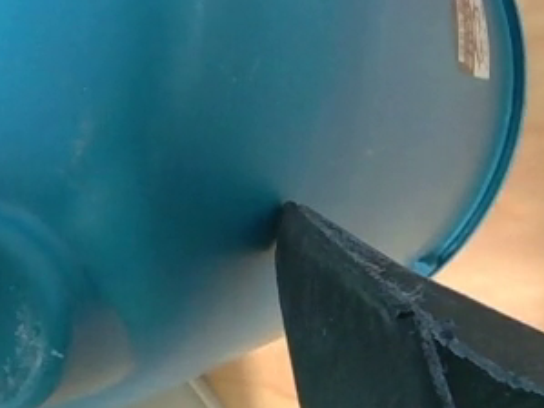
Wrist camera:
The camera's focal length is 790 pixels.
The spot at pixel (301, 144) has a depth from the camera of fifteen centimetres.
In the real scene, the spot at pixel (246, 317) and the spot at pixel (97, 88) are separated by six centimetres, point to point.
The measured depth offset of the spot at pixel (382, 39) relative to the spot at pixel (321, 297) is five centimetres.
